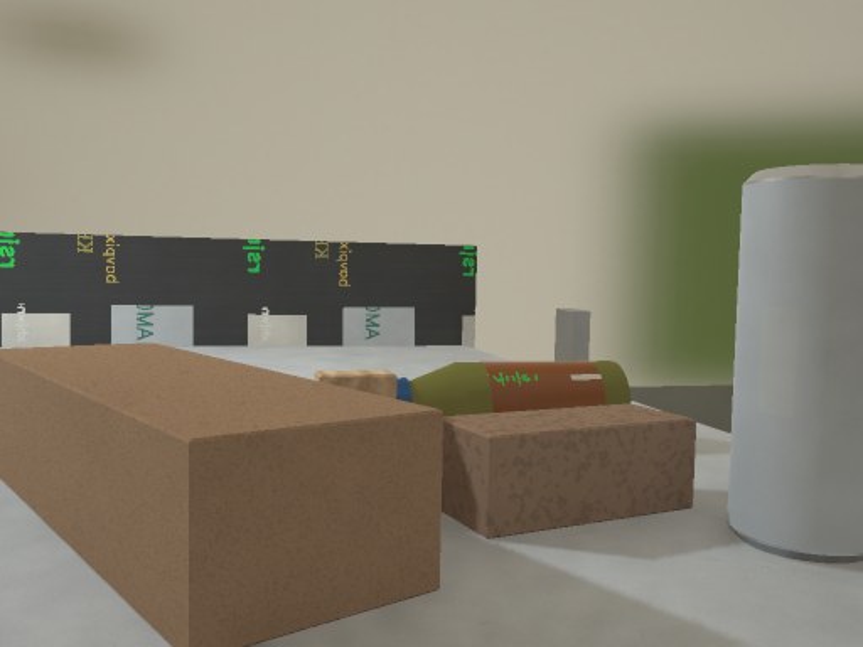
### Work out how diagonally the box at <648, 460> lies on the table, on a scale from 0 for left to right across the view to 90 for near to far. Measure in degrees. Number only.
27

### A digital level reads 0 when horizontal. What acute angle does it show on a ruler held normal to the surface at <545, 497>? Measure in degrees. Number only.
0

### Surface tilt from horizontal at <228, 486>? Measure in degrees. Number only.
90

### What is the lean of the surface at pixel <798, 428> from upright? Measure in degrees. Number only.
0

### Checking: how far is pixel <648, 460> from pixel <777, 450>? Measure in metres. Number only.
0.058

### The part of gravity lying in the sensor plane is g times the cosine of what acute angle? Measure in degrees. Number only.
4

